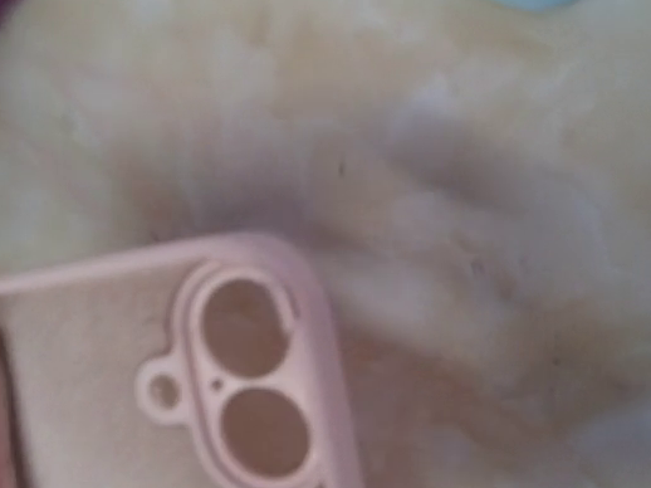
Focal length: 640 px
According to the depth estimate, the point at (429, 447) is 14 centimeters from the camera.
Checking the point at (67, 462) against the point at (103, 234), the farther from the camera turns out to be the point at (103, 234).
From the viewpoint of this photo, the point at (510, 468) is 13 centimeters away.
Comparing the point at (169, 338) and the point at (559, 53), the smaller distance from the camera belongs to the point at (169, 338).
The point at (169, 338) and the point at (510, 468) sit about 8 centimeters from each other.
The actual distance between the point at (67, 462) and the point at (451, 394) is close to 8 centimeters.
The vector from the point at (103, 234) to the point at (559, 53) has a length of 12 centimeters.
